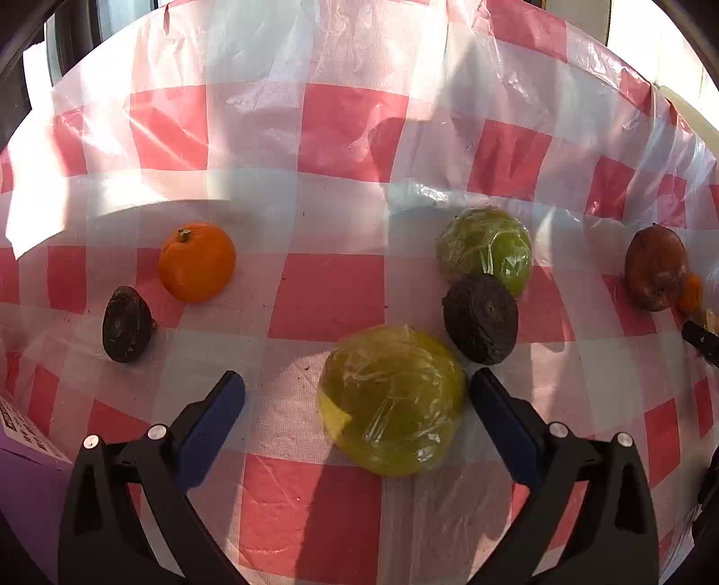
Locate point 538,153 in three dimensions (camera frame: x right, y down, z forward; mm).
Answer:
(112, -89, 128)

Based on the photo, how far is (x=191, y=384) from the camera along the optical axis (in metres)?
0.106

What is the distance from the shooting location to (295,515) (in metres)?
0.077

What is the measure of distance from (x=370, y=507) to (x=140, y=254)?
188 millimetres

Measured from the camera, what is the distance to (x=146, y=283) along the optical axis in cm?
13.6

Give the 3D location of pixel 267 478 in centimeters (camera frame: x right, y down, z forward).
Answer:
(-3.4, 6.9, 8.5)

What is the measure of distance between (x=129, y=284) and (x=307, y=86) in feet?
0.520

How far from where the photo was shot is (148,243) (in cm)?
13.7

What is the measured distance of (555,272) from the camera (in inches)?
5.52

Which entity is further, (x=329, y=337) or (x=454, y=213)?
(x=454, y=213)

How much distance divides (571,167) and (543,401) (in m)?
0.150

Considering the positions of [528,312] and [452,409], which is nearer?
[452,409]

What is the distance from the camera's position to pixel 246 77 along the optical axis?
0.093m

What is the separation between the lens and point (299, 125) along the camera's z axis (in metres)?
0.117

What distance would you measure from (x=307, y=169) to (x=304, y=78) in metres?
0.051

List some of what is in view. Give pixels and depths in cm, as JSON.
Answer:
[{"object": "glossy orange", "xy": [197, 262], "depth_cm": 11.0}, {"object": "dark wrinkled fruit", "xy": [481, 320], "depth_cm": 9.4}, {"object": "green wrapped fruit", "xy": [488, 250], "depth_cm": 11.7}]

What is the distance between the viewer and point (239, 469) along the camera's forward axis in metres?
0.086

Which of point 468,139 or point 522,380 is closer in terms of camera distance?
point 522,380
